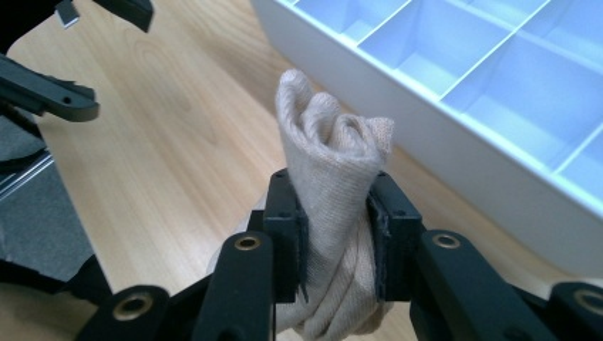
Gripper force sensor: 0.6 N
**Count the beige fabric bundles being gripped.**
There is one beige fabric bundle being gripped.

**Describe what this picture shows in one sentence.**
A black gripper holds a bunched-up beige knit fabric item above a light wooden table, next to a white box with compartments.

**Work out how far the surface at column 586, row 135 is from the camera's viewpoint. No need to be exact. Answer in a sentence.**
I'd say 169 mm.

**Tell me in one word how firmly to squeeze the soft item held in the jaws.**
Gently

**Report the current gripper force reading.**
0.6 N

**What is the distance between the camera and the rolled beige cloth at column 334, row 171? No need to be exact. Answer in a sentence.**
I'd estimate 69 mm.

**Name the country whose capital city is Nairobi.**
Nairobi is the capital of Kenya.

**Estimate the distance between the camera and the surface at column 450, row 161. No need to be exact. Tell me briefly.**
About 167 mm from the camera.

